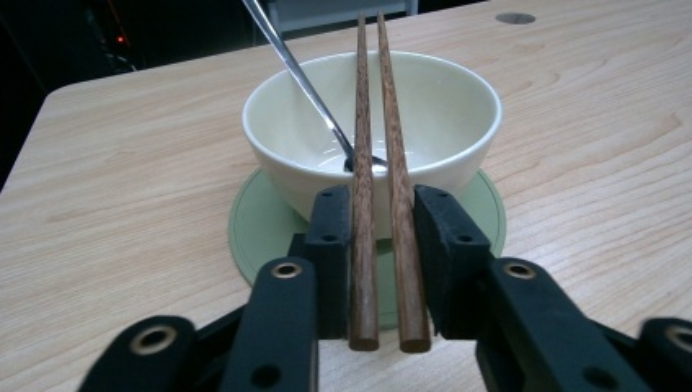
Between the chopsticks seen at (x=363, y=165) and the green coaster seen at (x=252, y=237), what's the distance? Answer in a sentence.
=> The estimated distance from the green coaster seen at (x=252, y=237) to the chopsticks seen at (x=363, y=165) is 10.3 cm.
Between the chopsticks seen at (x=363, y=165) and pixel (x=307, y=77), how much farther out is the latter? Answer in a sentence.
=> The camera's distance to pixel (x=307, y=77) is greater than its distance to the chopsticks seen at (x=363, y=165) by 9.3 cm.
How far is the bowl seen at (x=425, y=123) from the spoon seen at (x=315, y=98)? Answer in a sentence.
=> The 3D distance between the bowl seen at (x=425, y=123) and the spoon seen at (x=315, y=98) comes to 6.7 cm.
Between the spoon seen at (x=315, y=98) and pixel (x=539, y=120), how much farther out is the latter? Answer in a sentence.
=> Relative to the camera, pixel (x=539, y=120) is deeper than the spoon seen at (x=315, y=98) by 7.7 cm.
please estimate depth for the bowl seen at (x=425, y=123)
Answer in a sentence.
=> The distance from the camera to the bowl seen at (x=425, y=123) comes out to 21.4 cm.
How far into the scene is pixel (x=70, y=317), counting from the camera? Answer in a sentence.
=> The distance from the camera to pixel (x=70, y=317) is 17.0 cm.
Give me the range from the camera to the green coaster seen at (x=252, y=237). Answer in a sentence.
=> The green coaster seen at (x=252, y=237) lies at roughly 19.6 cm from the camera.
